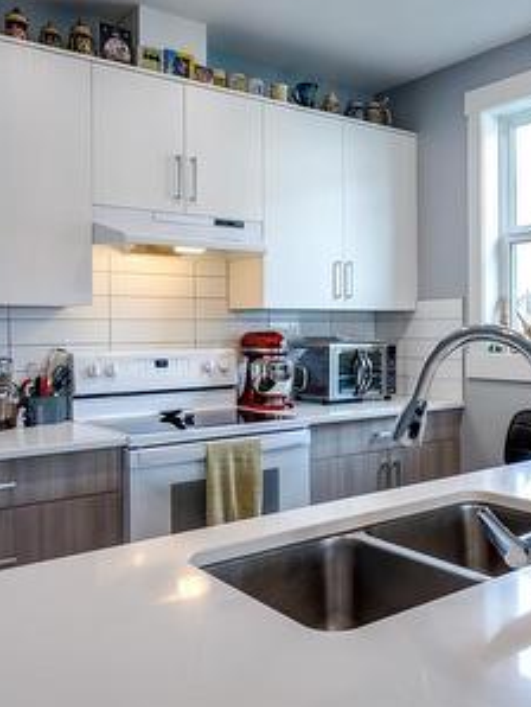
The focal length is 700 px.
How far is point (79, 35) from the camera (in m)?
2.576
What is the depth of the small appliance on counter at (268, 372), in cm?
295.5
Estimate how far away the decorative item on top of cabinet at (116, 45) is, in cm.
266.6
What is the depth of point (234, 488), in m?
2.462
